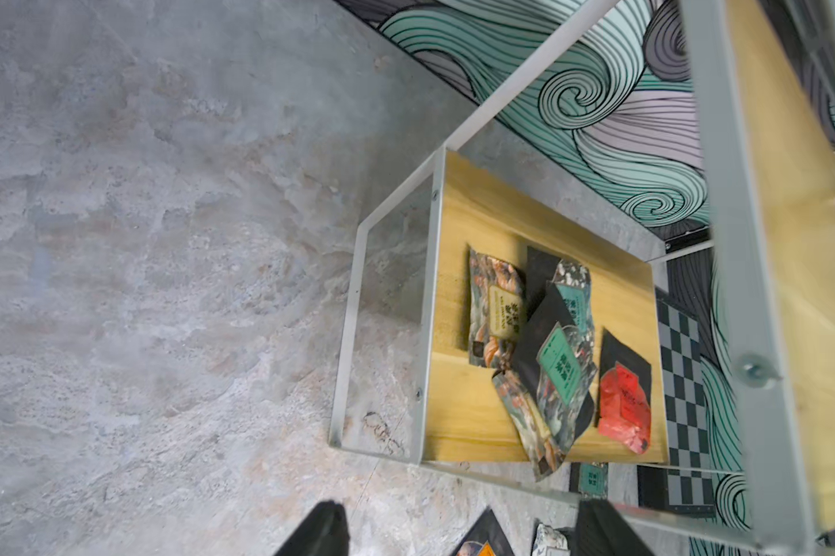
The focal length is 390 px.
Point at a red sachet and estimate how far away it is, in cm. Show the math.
Pixel: (625, 406)
Edges: (623, 442), (627, 368)
Apparent span = sqrt((627 - 623)^2 + (442 - 368)^2) = 74 px
Real span: about 6.3 cm
Depth = focal length * real span / apparent span = 390 * 6.3 / 74 = 33.2 cm
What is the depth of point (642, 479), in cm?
63.5
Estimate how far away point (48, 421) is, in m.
0.246
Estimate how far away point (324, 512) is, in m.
0.088
